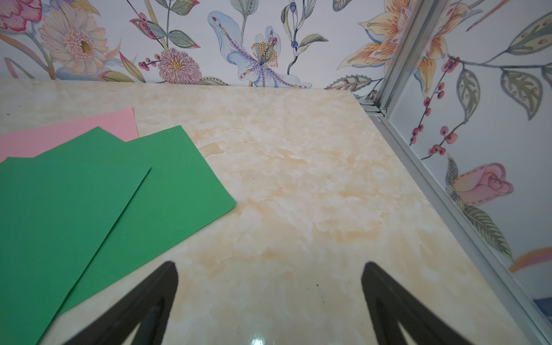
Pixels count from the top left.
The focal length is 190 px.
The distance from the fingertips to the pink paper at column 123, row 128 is 33.7 cm.
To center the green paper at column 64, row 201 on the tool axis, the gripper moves 22.9 cm left and 4.1 cm down.
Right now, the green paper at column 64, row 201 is 25.7 cm from the gripper tips.
